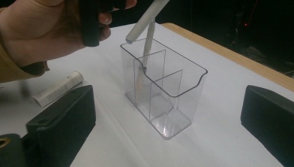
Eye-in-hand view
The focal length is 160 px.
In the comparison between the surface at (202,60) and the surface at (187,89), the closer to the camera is the surface at (187,89).
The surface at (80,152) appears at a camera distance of 22.2 centimeters.
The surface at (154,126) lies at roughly 25.2 centimeters from the camera.
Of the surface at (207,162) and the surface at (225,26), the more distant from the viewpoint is the surface at (225,26).
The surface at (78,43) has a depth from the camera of 24.1 centimeters.
